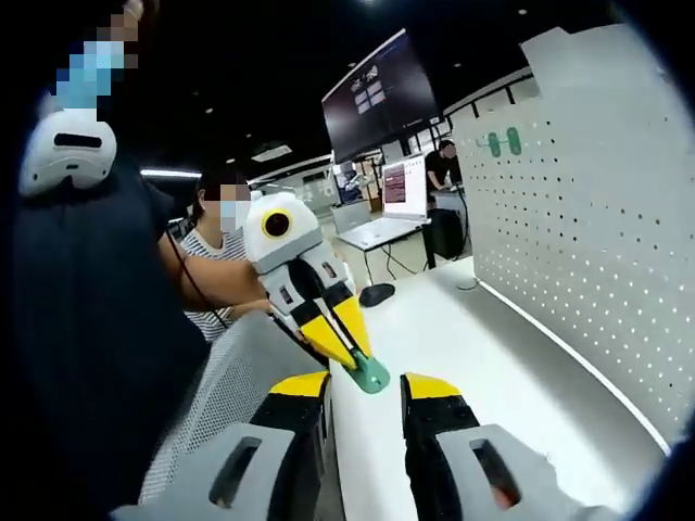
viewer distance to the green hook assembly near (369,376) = 15.0 centimeters
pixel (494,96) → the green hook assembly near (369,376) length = 474.0 centimeters
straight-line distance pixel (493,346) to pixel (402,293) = 29.7 centimeters
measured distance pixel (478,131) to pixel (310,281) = 39.0 centimeters
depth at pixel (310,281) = 22.3 centimeters
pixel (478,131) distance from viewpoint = 33.0 centimeters
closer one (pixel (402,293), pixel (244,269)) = pixel (244,269)
